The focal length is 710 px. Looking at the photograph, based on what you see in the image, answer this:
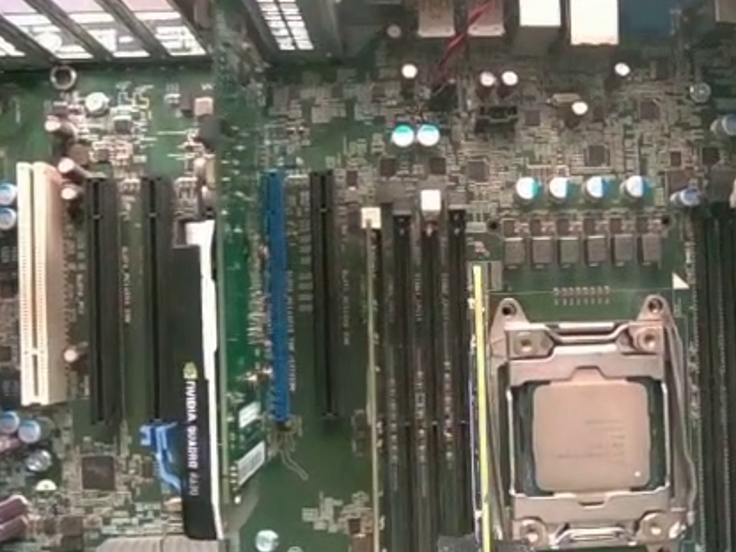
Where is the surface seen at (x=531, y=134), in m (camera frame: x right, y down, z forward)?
(0.062, -0.054, 0.265)

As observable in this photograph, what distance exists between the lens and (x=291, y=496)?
0.264 meters

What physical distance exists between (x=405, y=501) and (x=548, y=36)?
0.579ft

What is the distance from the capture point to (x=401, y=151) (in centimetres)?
26.8

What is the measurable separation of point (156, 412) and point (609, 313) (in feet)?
0.562

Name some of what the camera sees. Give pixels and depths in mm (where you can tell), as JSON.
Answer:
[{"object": "socket", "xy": [589, 433], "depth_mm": 250}, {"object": "black expansion card", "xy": [199, 380], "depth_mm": 198}, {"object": "ram", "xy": [479, 400]}]

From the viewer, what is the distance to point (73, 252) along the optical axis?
27.2 cm

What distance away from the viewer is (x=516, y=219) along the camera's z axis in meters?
0.263

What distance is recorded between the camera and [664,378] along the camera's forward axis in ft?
0.825

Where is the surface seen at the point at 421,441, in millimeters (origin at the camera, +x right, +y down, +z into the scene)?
(20, 61, 259)

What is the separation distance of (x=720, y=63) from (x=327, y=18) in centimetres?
15.3

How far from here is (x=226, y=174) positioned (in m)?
0.204

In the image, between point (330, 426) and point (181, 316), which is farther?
point (330, 426)

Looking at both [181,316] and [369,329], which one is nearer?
[181,316]

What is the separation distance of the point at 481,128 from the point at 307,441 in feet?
0.441

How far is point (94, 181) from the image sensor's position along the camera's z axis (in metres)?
0.264

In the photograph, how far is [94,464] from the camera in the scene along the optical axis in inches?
10.53
